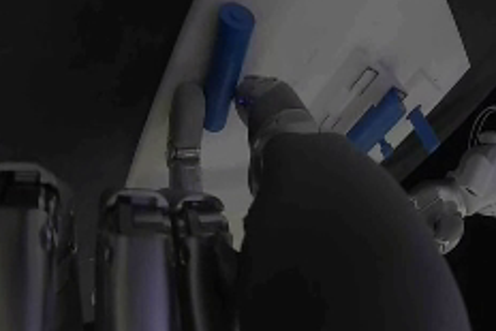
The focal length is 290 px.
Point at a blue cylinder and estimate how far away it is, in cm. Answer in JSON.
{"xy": [234, 30], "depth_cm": 10.7}
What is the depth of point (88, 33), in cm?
9.6
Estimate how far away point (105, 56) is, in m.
0.11
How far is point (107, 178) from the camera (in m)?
0.16
